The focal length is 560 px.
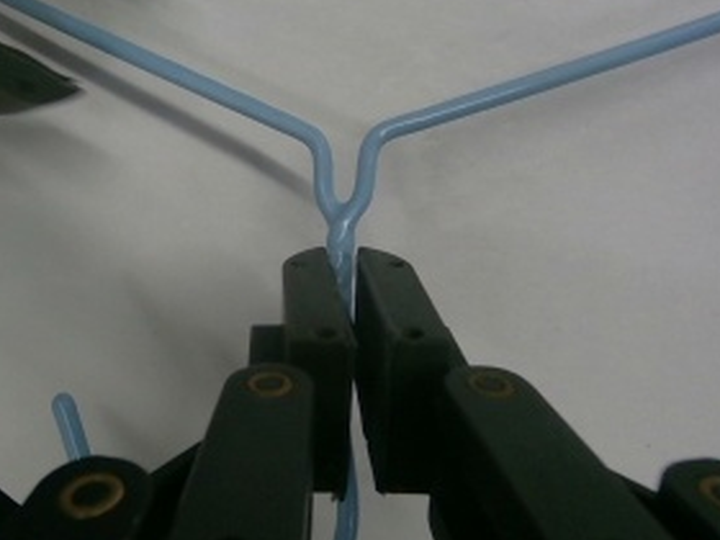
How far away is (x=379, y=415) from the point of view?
0.076 metres

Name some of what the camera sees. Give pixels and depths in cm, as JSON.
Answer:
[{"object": "hook", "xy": [65, 425], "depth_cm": 14.1}]

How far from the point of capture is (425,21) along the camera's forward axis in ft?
0.491

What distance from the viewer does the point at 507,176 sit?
0.494 feet

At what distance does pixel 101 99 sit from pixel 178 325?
0.065m

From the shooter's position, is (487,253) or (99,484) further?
(487,253)

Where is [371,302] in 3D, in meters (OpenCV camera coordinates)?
(0.001, 0.005, 0.085)

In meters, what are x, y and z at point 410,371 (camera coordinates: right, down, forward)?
(0.006, 0.013, 0.072)

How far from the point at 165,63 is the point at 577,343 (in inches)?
5.15

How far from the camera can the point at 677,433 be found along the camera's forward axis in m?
0.152

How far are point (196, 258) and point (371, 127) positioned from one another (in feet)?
0.190

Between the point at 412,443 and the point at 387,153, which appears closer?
the point at 412,443

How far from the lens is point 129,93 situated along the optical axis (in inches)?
5.69

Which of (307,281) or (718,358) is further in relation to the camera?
(718,358)

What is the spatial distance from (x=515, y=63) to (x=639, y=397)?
0.092 meters

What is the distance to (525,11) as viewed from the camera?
0.151 m

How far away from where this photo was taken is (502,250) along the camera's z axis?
150 mm

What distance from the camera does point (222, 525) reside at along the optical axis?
0.148ft
